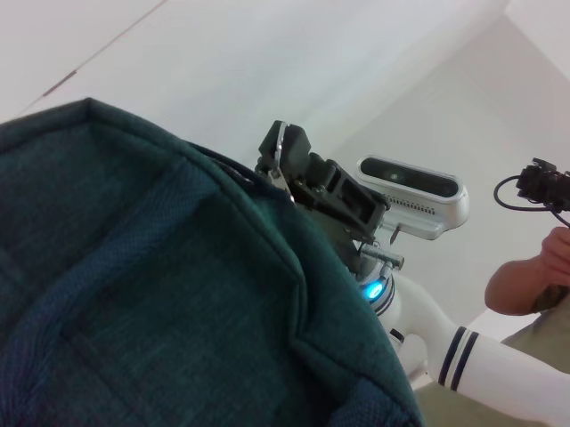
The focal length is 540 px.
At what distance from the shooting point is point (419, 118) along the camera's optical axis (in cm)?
164.9

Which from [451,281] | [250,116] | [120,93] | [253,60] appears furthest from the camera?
[451,281]

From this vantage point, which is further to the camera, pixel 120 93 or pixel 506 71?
pixel 506 71

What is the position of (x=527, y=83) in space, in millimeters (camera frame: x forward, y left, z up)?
(1648, -747, 401)

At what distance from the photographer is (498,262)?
1632mm

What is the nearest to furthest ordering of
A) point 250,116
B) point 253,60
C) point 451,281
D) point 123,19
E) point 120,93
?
point 123,19, point 120,93, point 253,60, point 250,116, point 451,281

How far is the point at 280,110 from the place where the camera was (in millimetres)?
1043

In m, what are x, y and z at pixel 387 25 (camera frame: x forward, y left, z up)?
(1.040, -0.207, 0.364)

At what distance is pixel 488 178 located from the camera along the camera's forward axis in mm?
1641

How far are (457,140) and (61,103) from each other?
131.2cm

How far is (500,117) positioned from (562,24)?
0.298m

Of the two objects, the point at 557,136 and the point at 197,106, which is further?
the point at 557,136

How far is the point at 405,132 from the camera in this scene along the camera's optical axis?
1.647m

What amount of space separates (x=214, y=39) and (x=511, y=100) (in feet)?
4.089

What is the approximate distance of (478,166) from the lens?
1643 mm

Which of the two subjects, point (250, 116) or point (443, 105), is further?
point (443, 105)

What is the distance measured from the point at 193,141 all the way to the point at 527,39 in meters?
1.238

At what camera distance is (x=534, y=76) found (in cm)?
164.8

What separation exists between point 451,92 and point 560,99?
32.3 cm

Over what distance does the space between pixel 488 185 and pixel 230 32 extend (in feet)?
3.875

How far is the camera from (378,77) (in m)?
1.293

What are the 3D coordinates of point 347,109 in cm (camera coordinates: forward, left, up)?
(135.5, -17.1, 26.5)

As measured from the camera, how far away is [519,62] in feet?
5.418
